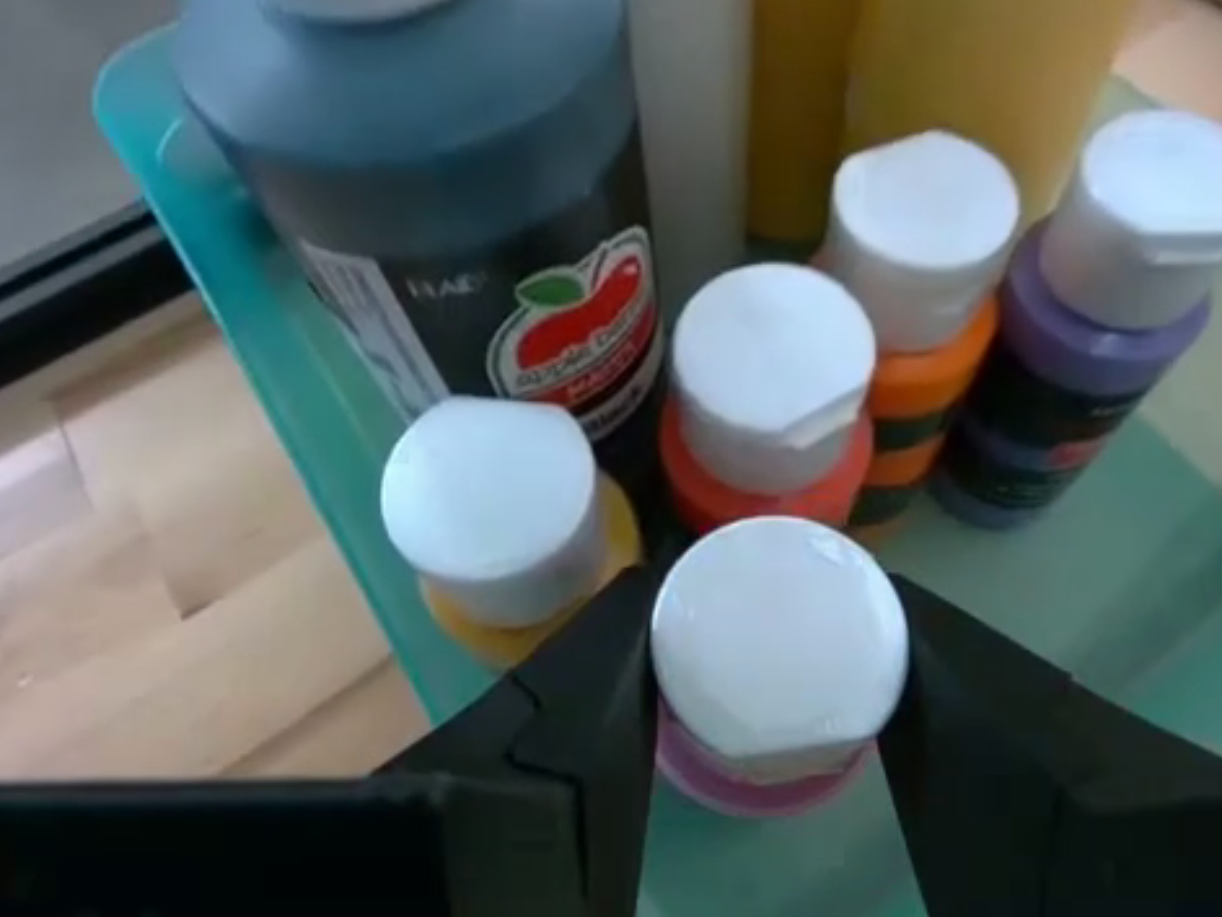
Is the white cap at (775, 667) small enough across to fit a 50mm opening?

Yes.

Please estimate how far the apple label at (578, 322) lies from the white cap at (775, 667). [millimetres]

52

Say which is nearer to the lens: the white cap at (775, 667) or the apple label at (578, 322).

white cap

